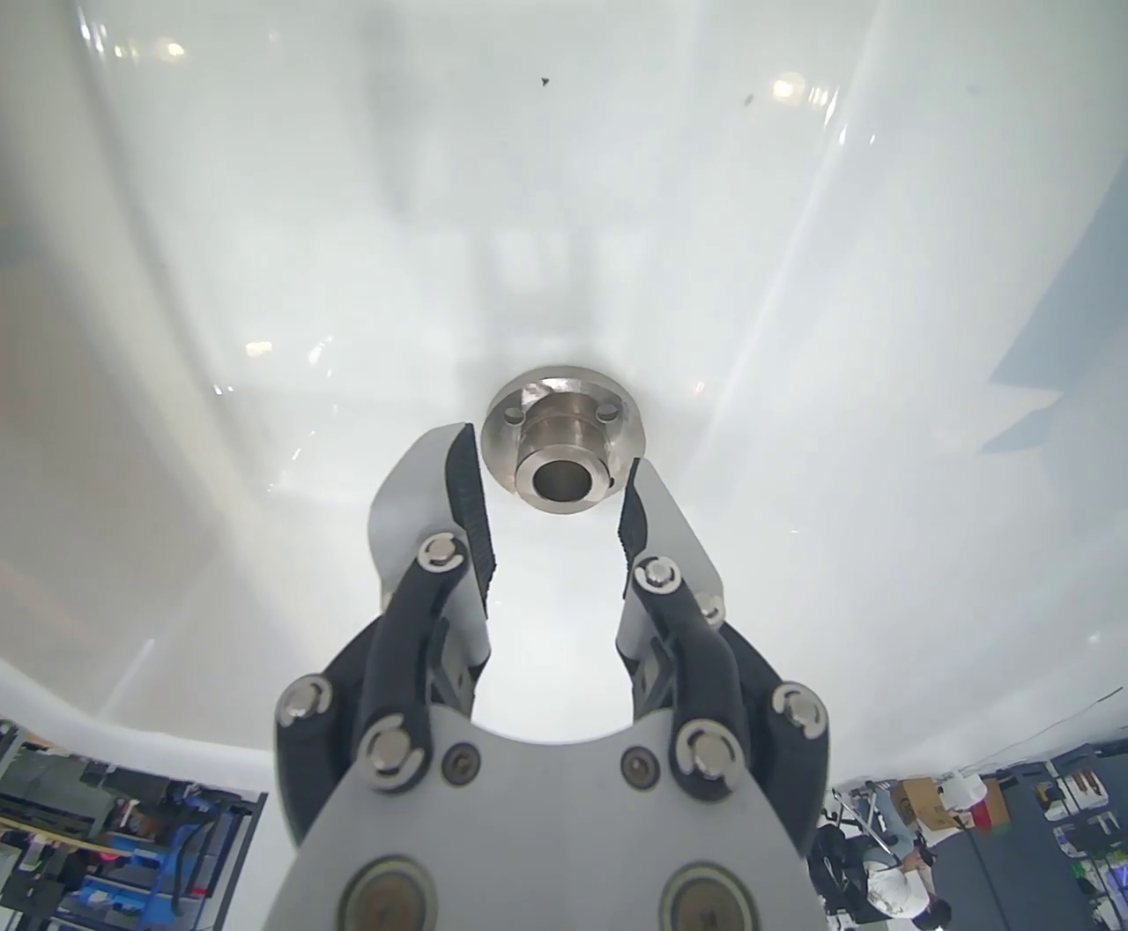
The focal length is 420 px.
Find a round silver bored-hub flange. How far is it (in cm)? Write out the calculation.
Location: (561, 431)
Endpoints: (524, 499), (601, 373)
Apparent size = √((601 - 524)² + (499 - 373)²) = 148 px
Real size ≈ 4.5 cm
Depth = focal length × real size / apparent size = 420 × 4.5 / 148 = 12.8 cm
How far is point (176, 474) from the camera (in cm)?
15.3
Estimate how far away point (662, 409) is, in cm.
14.2
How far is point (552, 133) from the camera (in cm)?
9.3
